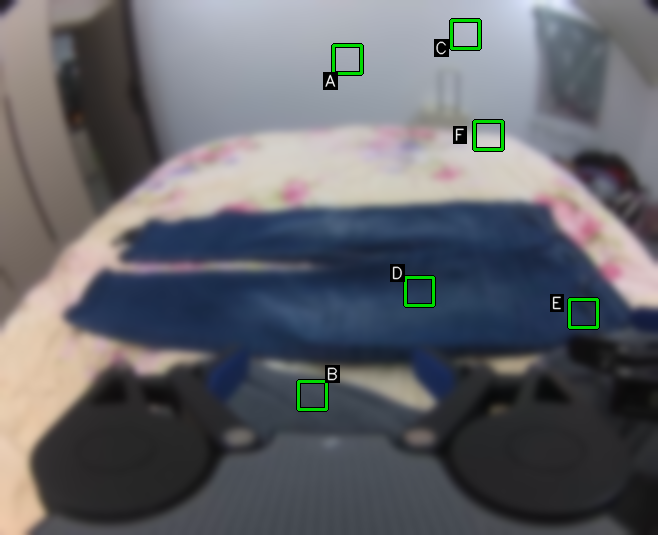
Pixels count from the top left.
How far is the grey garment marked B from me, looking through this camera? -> 8.5 inches
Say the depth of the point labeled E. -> 13.9 inches
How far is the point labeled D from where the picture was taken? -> 17.7 inches
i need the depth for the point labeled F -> 44.4 inches
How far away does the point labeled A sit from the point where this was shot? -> 72.5 inches
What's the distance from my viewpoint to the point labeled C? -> 62.9 inches
